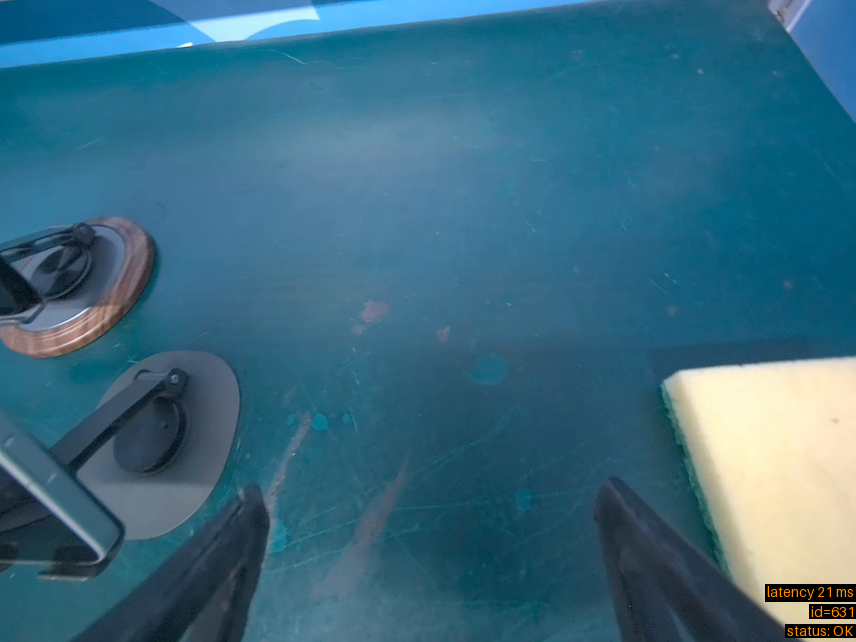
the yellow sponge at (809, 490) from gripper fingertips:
14 cm
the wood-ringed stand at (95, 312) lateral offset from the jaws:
left by 19 cm
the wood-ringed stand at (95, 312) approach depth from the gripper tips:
12 cm
